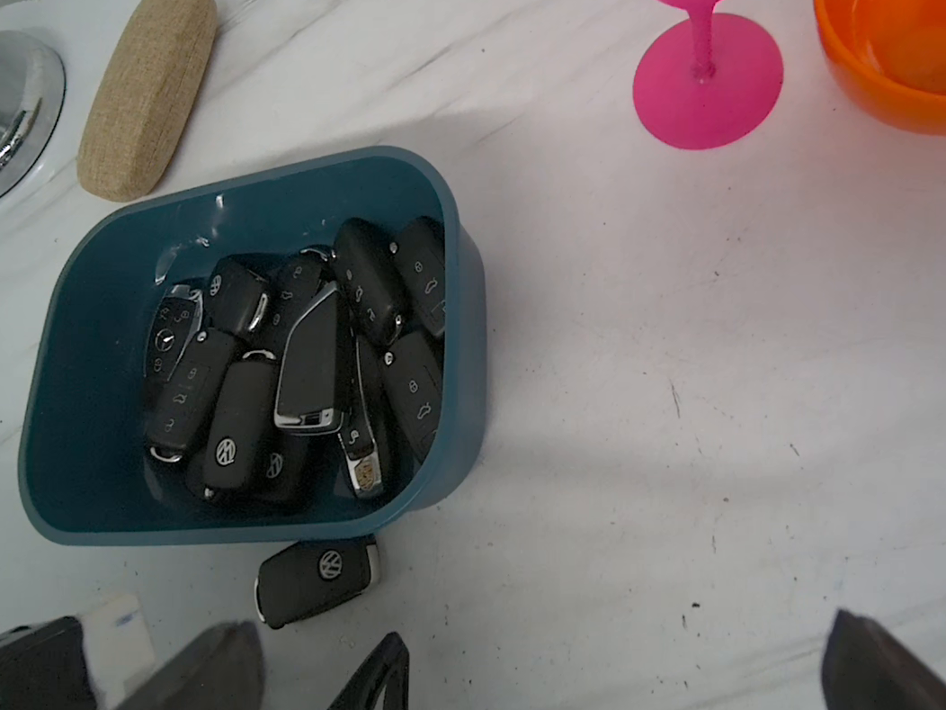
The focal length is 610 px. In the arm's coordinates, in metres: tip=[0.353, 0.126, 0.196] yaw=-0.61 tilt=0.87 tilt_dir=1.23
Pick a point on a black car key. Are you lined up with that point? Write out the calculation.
Black car key: at (419, 247)
Spot straight below the gripper: (673, 599)
Gap right in the image: about -0.118 m
Gap up in the image: about 0.154 m
Image right, in the arm's axes = (cos(yaw), sin(yaw)) = (cos(-0.61), sin(-0.61)) = (0.820, -0.573)
Image up, in the arm's axes = (-sin(yaw), cos(yaw)) = (0.573, 0.820)
Move = gap right * image right + gap up * image up = -0.118 * (0.820, -0.573) + 0.154 * (0.573, 0.820) = (-0.009, 0.194) m
Target = tip + move = (0.353, 0.126) + (-0.009, 0.194) = (0.344, 0.320) m
Distance to move = sqrt((-0.009)^2 + 0.194^2) = 0.194 m
Lined up (within 0.02 m)? 0.194 >= 0.02, so no
